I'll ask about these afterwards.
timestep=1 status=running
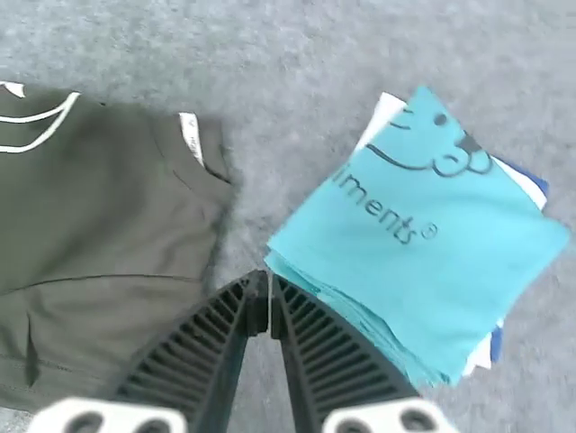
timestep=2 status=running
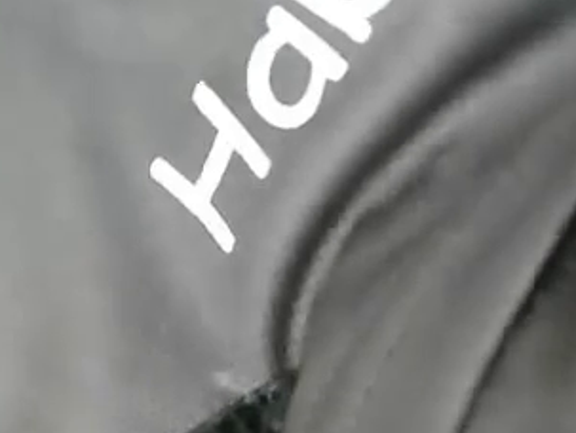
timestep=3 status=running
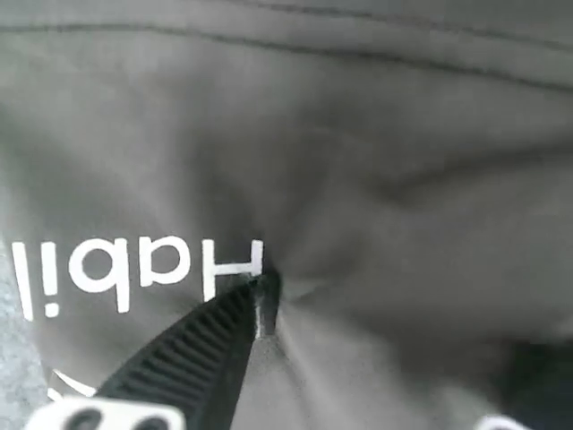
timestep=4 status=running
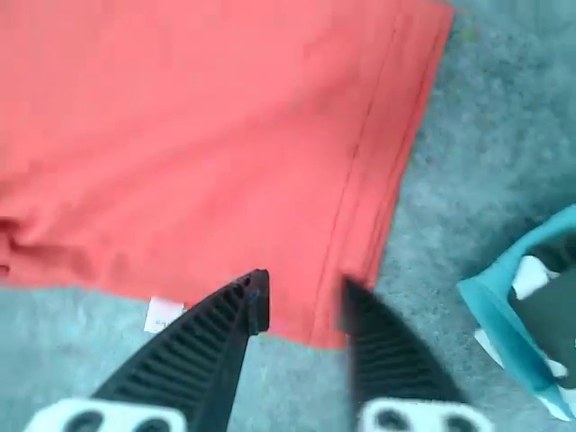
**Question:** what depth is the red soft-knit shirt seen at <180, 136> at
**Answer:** 0.179m

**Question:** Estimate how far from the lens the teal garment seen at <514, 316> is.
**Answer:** 0.156m

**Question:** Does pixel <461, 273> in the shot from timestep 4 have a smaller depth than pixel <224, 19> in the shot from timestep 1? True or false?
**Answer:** True

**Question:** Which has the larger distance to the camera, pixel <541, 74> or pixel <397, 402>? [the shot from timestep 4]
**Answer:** Pixel <541, 74>

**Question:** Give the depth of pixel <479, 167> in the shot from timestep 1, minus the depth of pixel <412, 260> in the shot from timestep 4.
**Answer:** 0.091m

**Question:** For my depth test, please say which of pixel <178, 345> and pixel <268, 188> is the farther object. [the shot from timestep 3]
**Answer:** Pixel <268, 188>

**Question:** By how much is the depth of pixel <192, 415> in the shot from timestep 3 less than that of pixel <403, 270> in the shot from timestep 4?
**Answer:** 0.118m

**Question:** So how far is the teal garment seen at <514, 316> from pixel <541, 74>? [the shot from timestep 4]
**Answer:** 0.100m

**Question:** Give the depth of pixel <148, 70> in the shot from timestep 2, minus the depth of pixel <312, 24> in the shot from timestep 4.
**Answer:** -0.022m

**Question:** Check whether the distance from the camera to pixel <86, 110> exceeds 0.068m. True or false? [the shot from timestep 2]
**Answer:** True

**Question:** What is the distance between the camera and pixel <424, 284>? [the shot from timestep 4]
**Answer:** 0.199m

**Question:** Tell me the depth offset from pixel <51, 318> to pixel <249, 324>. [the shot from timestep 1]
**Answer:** -0.145m

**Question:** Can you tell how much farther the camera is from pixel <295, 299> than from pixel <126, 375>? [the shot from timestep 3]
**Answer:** 0.041m

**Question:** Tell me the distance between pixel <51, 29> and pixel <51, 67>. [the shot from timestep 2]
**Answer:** 0.006m

